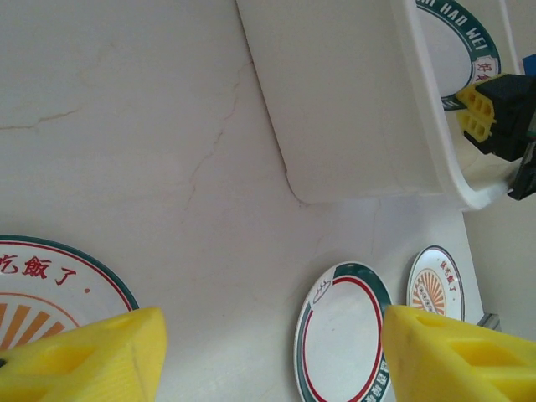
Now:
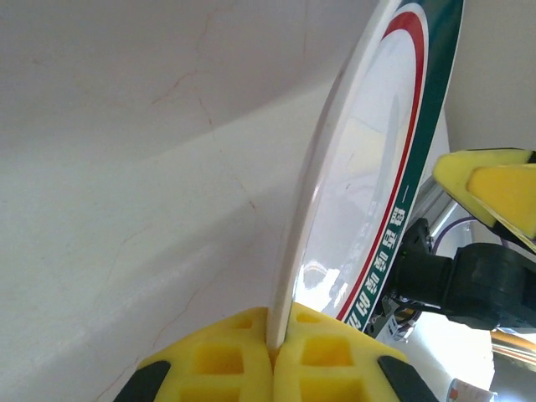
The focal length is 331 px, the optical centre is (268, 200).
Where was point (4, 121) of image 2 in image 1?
[219, 320]
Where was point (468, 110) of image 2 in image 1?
[497, 275]
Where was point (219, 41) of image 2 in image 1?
[323, 255]
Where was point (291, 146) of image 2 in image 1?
[361, 321]
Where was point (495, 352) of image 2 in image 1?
out of view
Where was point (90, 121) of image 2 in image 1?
[254, 316]
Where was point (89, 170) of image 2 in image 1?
[250, 347]
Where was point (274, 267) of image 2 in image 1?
out of view
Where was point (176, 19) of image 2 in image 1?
[301, 247]
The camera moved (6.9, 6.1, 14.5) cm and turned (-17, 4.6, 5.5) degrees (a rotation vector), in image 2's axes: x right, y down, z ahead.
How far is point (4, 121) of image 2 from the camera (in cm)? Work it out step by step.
In image 1: (219, 320)
Lens distortion: small
Without the rotation = (219, 320) rotated by (17, -4.6, -5.5) degrees = (202, 223)
Shift in x = 202 - 4 = 198 px
Pixels from centre = 202 - 268 = -66 px
Depth = (focal length * move right - pixels from centre * move ahead) / shift = (331 * 6.9 - (-66) * 14.5) / 198 = (2283.9 - (-957)) / 198 = 3240.9 / 198 = 16.4 cm
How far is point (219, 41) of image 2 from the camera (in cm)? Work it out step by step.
In image 1: (323, 255)
Lens distortion: small
Without the rotation = (323, 255) rotated by (17, -4.6, -5.5) degrees = (296, 152)
Shift in y = 152 - 41 = 111 px
Pixels from centre = 152 - 200 = -48 px
Depth = (focal length * move down - pixels from centre * move ahead) / shift = (331 * 6.1 - (-48) * 14.5) / 111 = (2019.1 - (-696)) / 111 = 2715.1 / 111 = 24.5 cm
